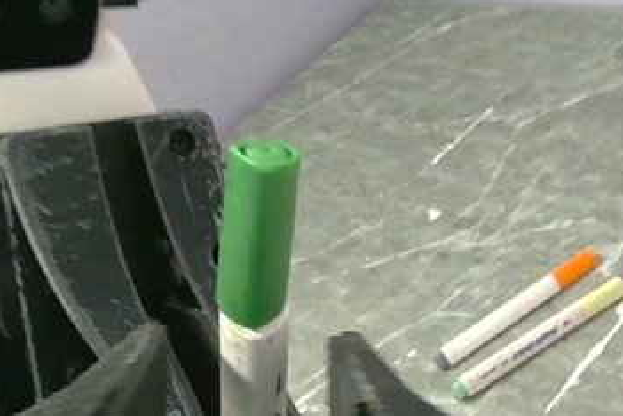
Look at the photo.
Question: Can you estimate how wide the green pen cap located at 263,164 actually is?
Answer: That'd be about 1.2 centimetres.

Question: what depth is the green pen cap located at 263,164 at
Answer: The camera is 11.8 centimetres from the green pen cap located at 263,164.

